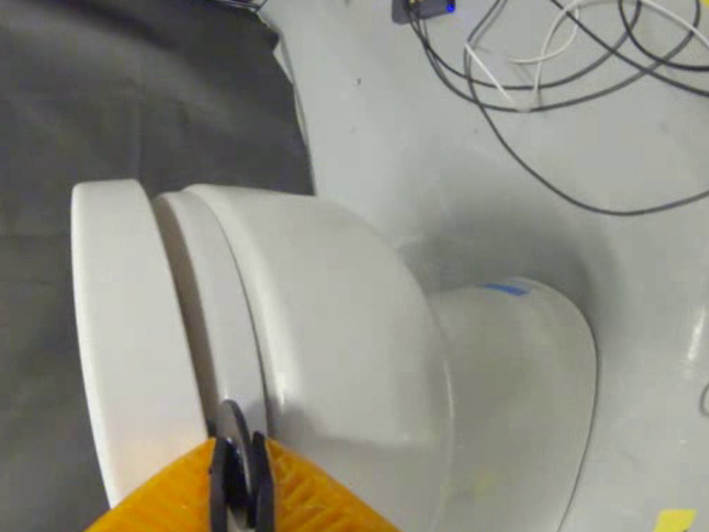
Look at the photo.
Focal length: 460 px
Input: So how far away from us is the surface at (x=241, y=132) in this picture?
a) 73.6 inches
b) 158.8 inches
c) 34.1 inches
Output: c)
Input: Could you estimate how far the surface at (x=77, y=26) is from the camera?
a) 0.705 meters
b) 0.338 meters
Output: a)
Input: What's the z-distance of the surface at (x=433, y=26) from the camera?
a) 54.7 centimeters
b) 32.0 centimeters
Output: a)
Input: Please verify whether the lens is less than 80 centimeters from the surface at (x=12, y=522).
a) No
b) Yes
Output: b)
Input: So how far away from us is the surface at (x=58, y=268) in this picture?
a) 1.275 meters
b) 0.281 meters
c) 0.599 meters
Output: c)
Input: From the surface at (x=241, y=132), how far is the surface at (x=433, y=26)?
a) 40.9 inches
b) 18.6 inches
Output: b)
